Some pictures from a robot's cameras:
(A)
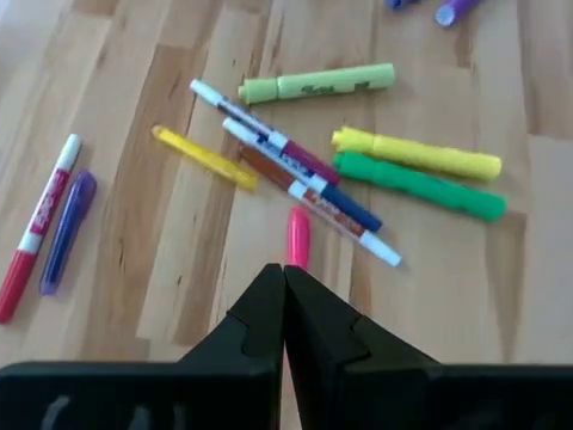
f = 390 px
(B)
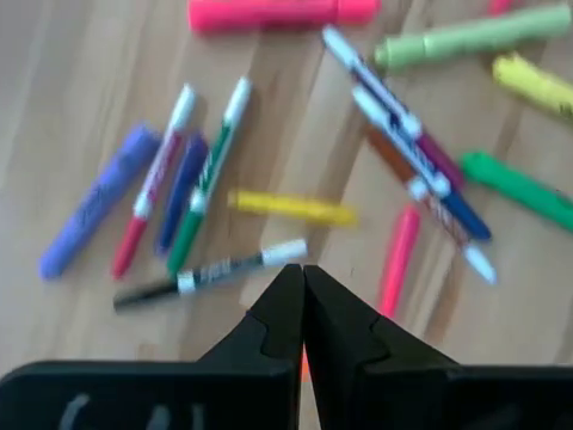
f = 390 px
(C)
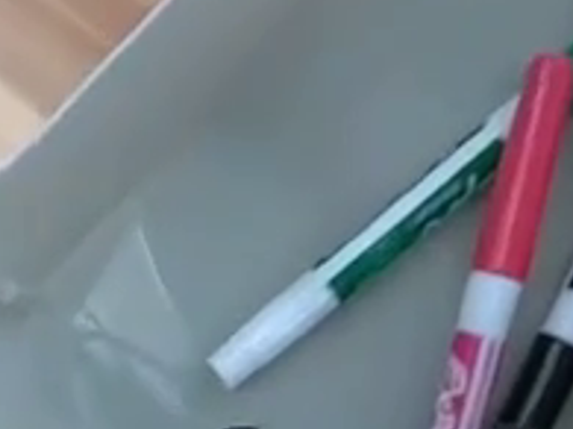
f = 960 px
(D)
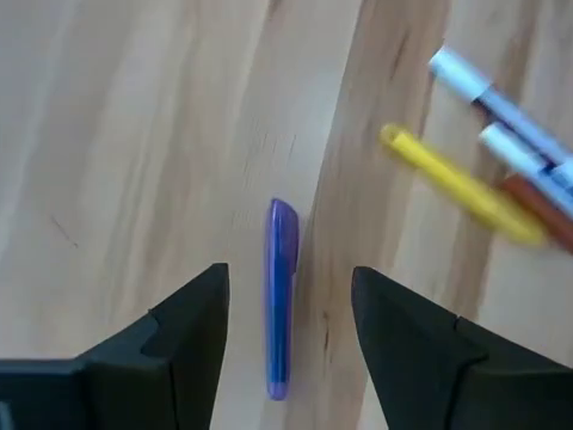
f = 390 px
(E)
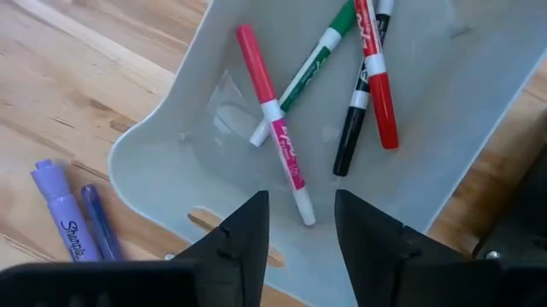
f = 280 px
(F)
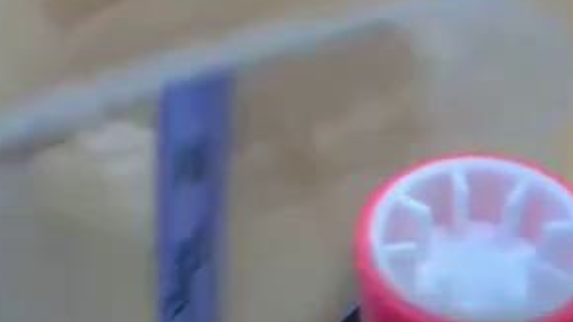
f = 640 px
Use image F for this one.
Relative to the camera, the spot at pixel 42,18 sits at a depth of 7.1 in.
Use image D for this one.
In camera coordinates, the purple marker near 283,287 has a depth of 6.6 in.
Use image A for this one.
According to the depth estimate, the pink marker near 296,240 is 10.4 in from the camera.
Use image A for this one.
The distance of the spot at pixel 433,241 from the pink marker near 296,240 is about 3.9 in.
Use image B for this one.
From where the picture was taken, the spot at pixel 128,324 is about 10.5 in away.
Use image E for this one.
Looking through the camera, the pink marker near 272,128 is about 7.0 in away.
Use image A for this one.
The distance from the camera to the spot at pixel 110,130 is 11.1 in.
